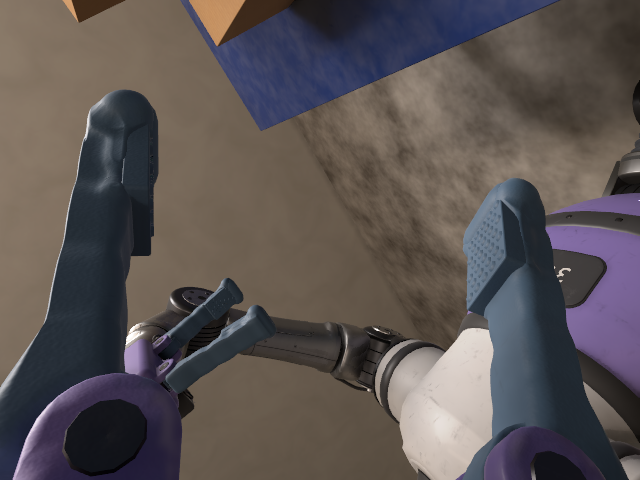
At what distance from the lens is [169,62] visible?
3.020 metres

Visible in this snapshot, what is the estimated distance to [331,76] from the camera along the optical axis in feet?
3.031

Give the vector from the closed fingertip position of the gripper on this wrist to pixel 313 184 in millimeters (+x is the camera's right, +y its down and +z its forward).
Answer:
(-57, -447, 3436)

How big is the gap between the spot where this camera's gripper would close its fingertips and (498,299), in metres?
0.062

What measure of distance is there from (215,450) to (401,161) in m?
2.744

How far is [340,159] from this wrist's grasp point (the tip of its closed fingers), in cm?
313.1

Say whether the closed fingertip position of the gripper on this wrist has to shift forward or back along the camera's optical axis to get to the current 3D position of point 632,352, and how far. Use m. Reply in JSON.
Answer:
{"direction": "forward", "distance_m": 0.304}

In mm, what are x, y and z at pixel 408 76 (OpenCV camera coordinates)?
(426, -787, 2043)

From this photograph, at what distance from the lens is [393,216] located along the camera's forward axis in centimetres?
308.0

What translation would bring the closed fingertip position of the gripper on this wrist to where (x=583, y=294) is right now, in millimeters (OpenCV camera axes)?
(300, 83, 351)

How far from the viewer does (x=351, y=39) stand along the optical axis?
31.11 inches

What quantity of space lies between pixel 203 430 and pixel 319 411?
102.5cm

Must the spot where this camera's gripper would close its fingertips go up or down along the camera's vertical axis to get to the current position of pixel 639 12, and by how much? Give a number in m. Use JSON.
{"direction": "up", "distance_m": 0.598}

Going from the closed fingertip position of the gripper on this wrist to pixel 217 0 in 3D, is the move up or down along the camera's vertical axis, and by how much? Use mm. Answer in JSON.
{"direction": "up", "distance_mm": 383}

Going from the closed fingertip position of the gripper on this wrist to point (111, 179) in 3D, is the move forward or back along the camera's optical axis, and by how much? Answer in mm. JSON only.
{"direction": "back", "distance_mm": 43}

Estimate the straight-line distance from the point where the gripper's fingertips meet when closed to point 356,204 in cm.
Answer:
337.3

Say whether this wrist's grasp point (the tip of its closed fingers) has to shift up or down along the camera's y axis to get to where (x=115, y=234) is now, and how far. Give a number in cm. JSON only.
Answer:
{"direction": "down", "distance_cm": 1.9}

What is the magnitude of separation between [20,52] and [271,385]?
2989 mm

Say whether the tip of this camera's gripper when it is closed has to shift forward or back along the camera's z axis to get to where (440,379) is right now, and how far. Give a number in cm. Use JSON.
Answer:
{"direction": "forward", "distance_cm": 39.9}

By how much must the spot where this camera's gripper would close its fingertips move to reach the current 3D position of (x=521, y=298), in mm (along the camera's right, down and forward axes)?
(45, 34, -35)
